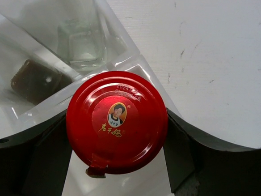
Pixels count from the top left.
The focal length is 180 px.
**Question:** How far apart are the jaw tips and the red-lidded dark jar @ (x=116, y=122)? I need it in metres. Reply in plain English.
**Answer:** I estimate 0.039 meters.

